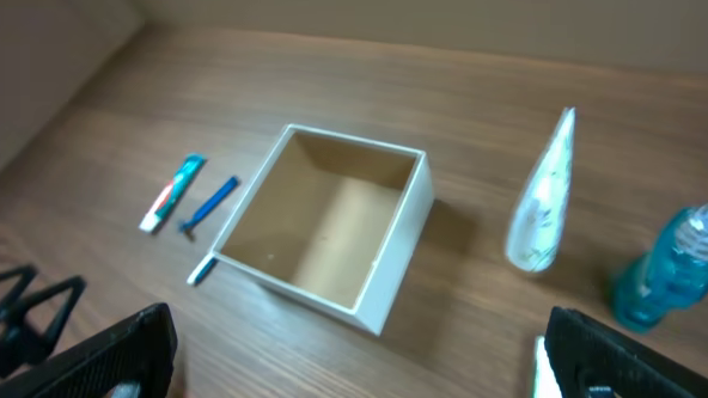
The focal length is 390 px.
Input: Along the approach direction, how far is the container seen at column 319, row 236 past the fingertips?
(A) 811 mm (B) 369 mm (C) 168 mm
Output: (B) 369 mm
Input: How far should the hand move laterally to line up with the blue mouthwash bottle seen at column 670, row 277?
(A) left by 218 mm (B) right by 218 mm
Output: (B) right by 218 mm
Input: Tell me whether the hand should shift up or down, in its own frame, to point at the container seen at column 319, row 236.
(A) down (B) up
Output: (A) down
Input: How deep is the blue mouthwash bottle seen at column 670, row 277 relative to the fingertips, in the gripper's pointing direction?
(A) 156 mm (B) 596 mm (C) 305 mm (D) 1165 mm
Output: (A) 156 mm
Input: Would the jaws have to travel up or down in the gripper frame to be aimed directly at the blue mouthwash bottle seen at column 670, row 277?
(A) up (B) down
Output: (B) down
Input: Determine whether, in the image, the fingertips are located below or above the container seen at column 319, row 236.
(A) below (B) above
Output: (A) below
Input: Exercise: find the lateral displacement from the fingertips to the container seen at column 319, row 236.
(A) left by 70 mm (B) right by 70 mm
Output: (A) left by 70 mm
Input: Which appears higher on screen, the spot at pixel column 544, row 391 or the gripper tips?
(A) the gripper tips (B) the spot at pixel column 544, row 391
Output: (A) the gripper tips
